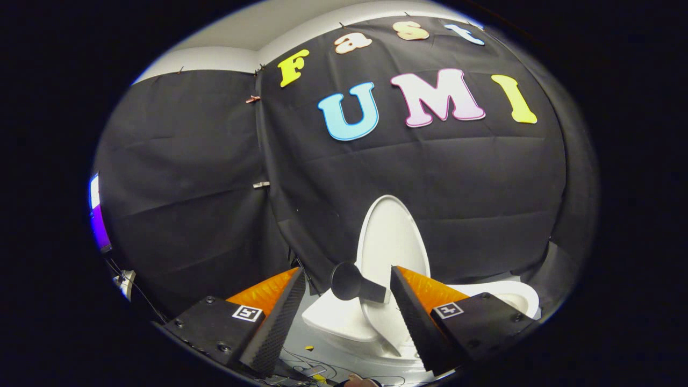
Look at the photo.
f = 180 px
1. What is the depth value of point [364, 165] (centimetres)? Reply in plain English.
81.9 centimetres, roughly.
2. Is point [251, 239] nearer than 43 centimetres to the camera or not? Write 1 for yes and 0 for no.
0
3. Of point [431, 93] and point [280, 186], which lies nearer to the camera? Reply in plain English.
Point [431, 93] is closer.
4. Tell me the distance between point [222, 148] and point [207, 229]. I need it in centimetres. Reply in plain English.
That's roughly 56.2 centimetres.
